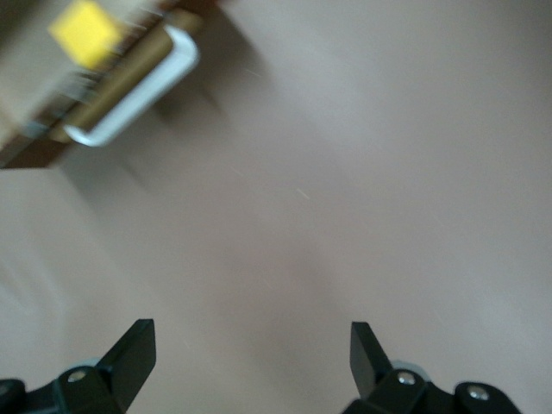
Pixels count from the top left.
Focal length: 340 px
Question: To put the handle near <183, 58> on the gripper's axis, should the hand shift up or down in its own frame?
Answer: up

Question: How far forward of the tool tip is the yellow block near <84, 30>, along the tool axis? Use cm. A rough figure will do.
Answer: 21 cm

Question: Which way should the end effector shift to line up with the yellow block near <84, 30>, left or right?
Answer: left

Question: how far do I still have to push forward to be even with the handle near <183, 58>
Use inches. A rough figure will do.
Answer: 9 in

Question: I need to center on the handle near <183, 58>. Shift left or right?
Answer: left

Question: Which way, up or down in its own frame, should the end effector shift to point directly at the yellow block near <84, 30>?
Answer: up

